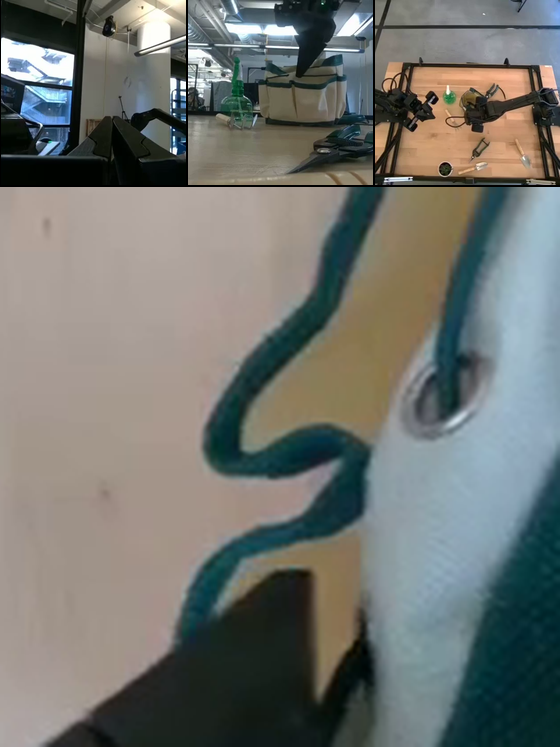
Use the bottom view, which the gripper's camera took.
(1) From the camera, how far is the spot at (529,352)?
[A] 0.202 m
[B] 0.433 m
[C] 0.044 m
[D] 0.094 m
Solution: D
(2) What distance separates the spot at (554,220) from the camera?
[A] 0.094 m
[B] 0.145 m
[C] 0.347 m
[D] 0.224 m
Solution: A
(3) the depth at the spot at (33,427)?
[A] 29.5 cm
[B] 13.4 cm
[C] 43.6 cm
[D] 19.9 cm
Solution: D
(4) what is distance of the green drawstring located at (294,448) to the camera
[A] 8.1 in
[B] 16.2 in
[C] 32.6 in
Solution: A
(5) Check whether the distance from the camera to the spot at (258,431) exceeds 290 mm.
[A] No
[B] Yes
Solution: A
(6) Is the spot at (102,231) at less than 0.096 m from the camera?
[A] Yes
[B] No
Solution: B
